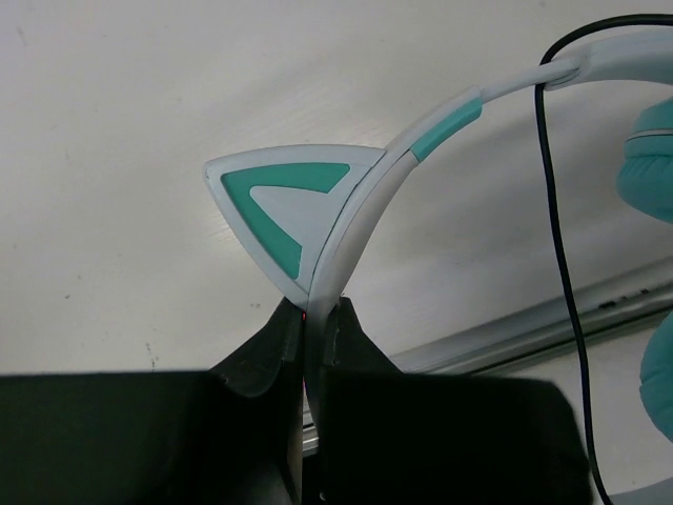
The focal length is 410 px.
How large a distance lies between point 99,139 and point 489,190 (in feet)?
1.056

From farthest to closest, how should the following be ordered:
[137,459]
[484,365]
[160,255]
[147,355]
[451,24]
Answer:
[147,355]
[160,255]
[484,365]
[451,24]
[137,459]

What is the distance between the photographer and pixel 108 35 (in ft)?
1.082

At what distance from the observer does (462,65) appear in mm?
288

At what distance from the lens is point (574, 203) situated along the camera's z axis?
0.293 metres

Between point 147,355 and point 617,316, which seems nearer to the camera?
point 617,316

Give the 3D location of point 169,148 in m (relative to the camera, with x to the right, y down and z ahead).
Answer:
(-0.138, -0.089, 0.340)

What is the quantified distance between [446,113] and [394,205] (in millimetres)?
206

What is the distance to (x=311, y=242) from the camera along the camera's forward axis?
121 millimetres

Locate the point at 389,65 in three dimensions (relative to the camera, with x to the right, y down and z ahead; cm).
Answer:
(3.8, -13.8, 29.7)

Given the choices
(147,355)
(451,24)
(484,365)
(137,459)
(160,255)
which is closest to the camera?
(137,459)

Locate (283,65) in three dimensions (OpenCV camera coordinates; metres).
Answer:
(-0.040, -0.144, 0.310)

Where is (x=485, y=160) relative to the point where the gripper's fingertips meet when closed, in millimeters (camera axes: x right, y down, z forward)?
(114, -86, 148)

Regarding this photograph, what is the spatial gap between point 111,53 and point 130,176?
99 mm

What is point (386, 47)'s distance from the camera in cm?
29.5

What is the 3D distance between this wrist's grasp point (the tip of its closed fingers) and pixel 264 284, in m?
0.206

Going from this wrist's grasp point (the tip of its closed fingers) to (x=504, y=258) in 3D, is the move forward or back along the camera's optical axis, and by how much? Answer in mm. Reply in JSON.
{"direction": "forward", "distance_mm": 159}

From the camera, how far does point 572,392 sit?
1.026ft

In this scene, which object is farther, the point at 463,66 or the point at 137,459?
the point at 463,66

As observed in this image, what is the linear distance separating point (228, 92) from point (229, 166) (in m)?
0.236

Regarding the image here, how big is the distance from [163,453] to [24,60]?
44.2cm

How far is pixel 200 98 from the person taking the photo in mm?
327

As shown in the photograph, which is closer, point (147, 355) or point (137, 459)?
point (137, 459)

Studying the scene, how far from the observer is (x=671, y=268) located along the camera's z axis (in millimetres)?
290

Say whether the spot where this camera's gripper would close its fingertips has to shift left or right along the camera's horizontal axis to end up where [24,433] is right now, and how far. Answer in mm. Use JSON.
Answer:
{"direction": "left", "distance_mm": 19}

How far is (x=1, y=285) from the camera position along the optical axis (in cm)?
39.8

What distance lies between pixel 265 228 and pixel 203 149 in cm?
24.4
